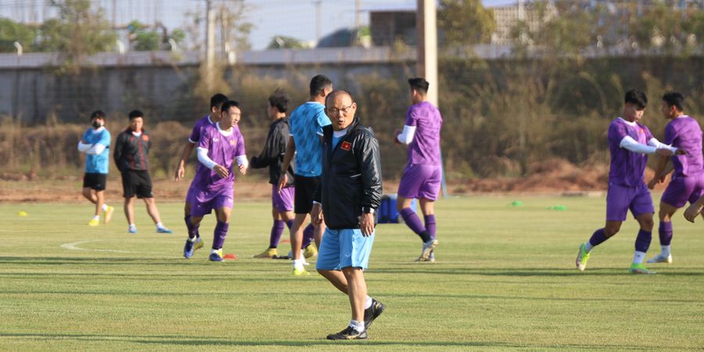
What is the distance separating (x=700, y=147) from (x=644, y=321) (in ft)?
17.5

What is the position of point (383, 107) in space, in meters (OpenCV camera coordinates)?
(1.11, -2.39, 41.25)

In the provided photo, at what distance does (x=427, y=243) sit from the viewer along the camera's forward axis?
14.8m

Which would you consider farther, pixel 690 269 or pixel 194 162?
pixel 194 162

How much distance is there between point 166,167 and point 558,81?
14245 millimetres

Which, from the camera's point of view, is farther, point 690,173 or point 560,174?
point 560,174

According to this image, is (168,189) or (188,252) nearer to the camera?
(188,252)

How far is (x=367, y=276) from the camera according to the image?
12.8 meters

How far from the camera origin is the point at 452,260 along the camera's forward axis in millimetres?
15219

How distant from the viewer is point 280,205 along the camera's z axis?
1466 centimetres

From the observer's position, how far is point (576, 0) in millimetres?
43625

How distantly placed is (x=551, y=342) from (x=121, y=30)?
3883 cm

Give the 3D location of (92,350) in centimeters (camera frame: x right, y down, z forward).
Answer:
(-173, 117, 788)

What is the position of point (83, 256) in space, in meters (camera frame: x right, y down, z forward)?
(-3.36, 1.01, 14.75)

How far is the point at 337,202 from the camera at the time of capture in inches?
340

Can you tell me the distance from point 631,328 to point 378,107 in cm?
3227

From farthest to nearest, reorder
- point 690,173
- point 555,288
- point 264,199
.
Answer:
point 264,199, point 690,173, point 555,288

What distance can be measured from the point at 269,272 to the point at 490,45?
31.2 meters

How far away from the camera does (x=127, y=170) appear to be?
20.3m

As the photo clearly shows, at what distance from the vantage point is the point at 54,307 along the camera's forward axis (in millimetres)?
9992

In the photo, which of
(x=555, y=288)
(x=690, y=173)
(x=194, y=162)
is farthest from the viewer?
(x=194, y=162)

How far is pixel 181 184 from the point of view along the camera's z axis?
3569 cm

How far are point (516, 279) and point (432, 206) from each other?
2.86m
